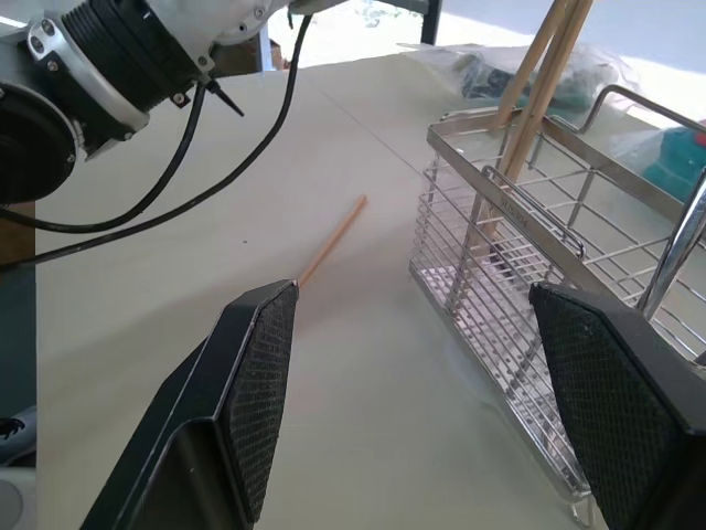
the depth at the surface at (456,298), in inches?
12.6 in
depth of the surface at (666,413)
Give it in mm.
58 mm
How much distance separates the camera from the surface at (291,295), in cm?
9.8 cm
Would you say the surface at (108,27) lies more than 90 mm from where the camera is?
yes
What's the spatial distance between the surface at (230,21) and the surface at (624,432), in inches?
9.1 in
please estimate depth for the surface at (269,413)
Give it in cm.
7.7 cm
